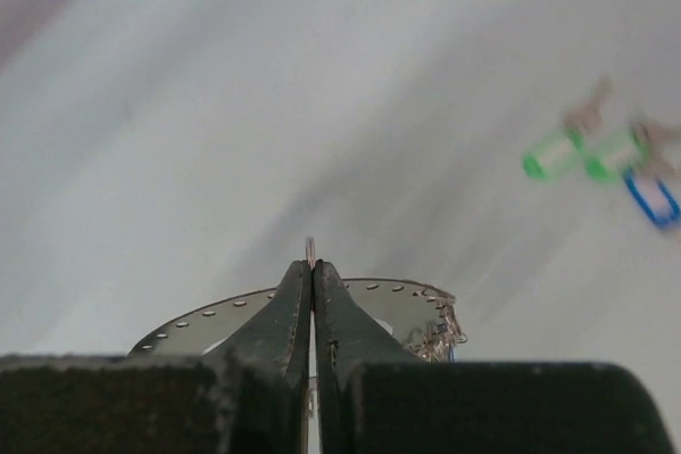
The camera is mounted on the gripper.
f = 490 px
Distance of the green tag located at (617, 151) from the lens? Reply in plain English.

Looks like 366 mm.

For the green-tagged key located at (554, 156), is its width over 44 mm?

No

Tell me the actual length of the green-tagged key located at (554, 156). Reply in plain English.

Around 50 mm, longest side.

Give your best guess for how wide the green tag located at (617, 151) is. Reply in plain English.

My estimate is 27 mm.

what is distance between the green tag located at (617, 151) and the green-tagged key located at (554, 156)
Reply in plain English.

Around 46 mm, point to point.

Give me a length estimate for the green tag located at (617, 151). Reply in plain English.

Roughly 45 mm at its longest.

